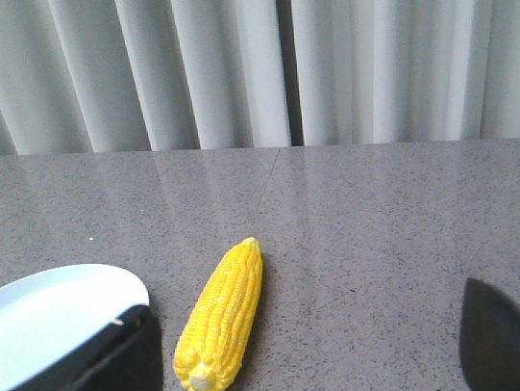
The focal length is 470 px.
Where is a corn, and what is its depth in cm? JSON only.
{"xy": [212, 341], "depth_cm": 34.5}
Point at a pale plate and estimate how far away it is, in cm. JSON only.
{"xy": [54, 309], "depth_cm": 45.8}
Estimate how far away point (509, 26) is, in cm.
67.7
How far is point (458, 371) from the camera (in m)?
0.362
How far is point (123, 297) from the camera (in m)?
0.454
